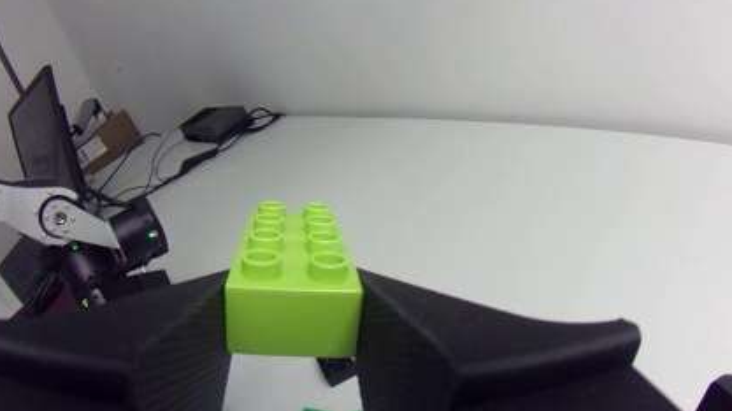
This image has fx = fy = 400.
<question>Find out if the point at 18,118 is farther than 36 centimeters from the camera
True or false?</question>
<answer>True</answer>
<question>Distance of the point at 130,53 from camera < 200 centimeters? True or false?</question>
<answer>True</answer>
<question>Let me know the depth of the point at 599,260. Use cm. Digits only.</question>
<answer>36.4</answer>
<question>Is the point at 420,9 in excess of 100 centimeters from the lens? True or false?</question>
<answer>False</answer>
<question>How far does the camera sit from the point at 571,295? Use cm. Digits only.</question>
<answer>34.8</answer>
